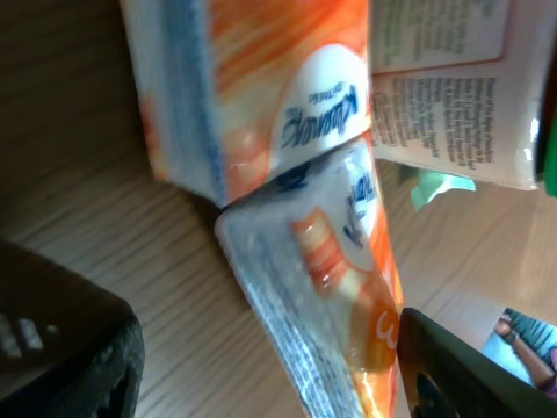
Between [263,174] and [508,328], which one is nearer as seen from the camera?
[263,174]

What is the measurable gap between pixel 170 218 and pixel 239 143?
1.44 inches

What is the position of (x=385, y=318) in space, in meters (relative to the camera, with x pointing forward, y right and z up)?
(0.091, 0.026, -0.026)

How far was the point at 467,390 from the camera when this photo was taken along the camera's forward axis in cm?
6.3

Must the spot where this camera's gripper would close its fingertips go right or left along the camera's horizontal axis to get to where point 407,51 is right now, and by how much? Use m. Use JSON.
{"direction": "right", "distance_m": 0.036}

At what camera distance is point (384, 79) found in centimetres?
9.7

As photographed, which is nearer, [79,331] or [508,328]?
[79,331]

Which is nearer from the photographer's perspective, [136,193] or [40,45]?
[40,45]

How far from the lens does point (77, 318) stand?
8.3 centimetres

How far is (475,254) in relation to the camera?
31.2 cm

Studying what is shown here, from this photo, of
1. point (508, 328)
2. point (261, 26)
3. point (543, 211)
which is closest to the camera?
point (261, 26)

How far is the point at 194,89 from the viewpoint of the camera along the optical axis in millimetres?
62

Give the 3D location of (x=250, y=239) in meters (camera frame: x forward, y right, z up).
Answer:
(0.086, -0.007, -0.007)

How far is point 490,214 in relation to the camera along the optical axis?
0.31 m

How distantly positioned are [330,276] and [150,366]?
2.24 inches

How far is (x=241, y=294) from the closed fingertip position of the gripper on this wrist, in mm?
28

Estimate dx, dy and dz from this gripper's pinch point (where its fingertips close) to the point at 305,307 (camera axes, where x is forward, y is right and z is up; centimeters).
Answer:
(-0.7, 1.1, 1.2)

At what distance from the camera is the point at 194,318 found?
109 mm

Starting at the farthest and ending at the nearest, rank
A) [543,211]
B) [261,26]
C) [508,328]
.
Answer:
[508,328] → [543,211] → [261,26]

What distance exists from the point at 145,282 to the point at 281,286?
0.113 ft

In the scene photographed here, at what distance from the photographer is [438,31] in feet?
0.28

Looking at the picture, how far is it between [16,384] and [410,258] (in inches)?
7.45

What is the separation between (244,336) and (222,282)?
26 millimetres

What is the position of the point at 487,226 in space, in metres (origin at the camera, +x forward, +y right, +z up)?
(0.318, 0.172, -0.015)

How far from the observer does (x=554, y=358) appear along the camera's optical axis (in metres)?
1.29

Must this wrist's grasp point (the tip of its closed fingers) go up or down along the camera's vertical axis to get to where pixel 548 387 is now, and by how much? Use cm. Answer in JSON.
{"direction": "down", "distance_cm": 56.5}

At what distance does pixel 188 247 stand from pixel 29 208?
4.0 cm
